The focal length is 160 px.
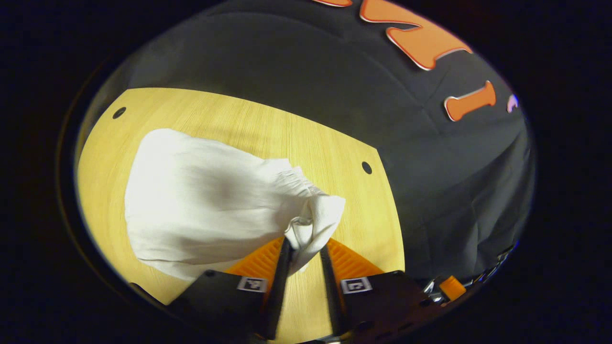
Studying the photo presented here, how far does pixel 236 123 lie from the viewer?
30.3 centimetres

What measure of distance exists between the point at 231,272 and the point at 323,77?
0.432 meters

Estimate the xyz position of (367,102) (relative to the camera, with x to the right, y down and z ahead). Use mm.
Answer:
(181, -239, 375)

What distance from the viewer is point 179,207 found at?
0.528ft

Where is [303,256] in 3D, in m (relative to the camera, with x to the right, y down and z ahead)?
(-0.001, 0.084, 0.120)

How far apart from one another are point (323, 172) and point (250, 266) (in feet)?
1.017

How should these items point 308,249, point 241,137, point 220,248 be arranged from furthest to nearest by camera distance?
point 241,137, point 220,248, point 308,249

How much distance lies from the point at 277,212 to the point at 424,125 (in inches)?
20.22

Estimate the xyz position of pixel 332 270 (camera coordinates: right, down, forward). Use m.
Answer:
(0.018, 0.074, 0.084)

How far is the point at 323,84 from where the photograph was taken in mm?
329

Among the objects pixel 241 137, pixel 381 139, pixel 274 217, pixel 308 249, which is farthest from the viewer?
pixel 381 139

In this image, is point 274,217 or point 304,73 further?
point 304,73

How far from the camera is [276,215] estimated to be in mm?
225

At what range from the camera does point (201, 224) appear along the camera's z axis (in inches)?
6.56

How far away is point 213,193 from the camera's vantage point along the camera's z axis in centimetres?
20.2

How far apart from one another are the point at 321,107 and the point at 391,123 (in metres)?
0.236

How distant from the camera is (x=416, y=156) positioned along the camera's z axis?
19.81 inches

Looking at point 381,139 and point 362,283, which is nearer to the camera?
point 362,283

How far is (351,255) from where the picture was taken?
10.3cm

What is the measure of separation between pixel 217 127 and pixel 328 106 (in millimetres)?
309

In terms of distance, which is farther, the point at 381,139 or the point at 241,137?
the point at 381,139

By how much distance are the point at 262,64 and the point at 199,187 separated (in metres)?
0.331

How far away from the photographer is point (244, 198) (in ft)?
0.725
